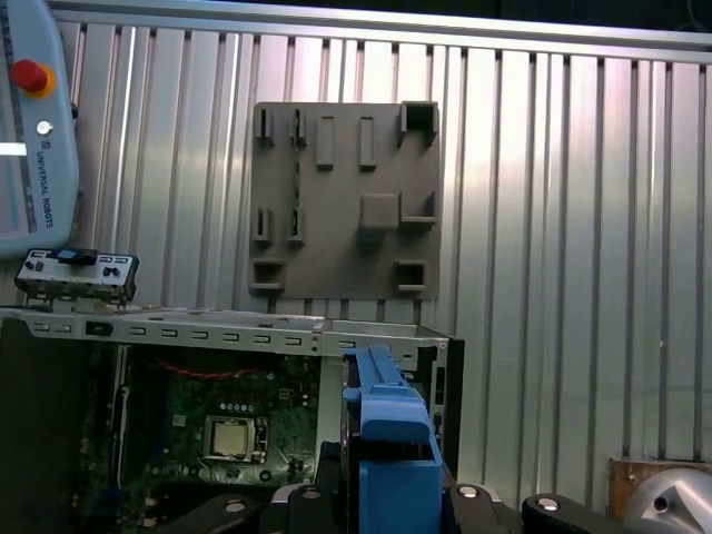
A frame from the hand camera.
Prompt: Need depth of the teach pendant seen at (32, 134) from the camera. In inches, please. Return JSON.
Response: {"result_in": 17.7}

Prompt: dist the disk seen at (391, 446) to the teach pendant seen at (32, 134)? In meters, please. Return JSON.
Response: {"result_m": 0.518}

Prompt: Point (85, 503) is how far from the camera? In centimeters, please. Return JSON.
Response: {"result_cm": 44.6}

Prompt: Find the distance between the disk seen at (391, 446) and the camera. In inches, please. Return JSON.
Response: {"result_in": 4.3}

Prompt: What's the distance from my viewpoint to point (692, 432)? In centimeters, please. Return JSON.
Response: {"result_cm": 48.3}

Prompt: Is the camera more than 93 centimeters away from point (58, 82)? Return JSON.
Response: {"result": false}

